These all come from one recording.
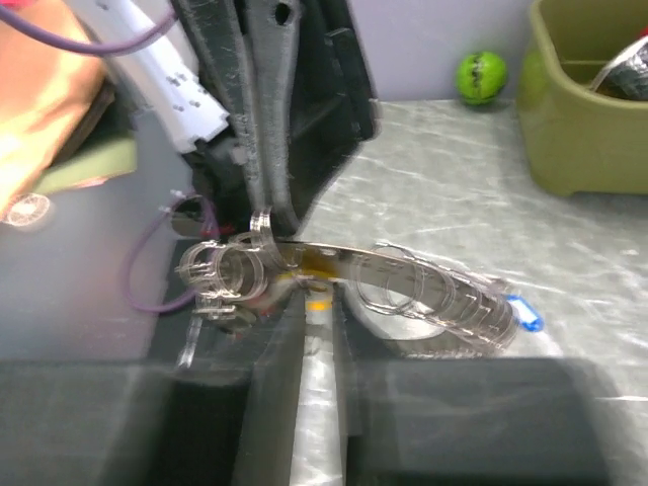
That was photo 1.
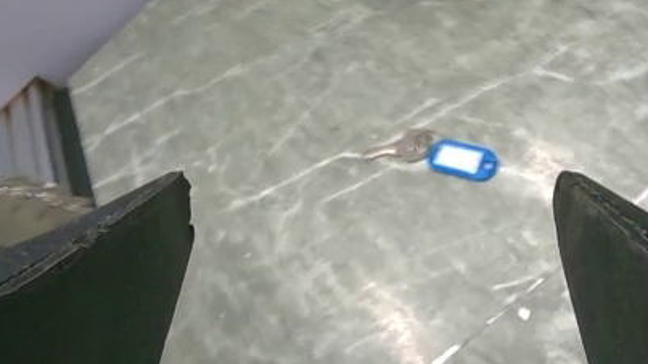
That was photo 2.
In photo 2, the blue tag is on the right.
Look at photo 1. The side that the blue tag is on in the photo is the right.
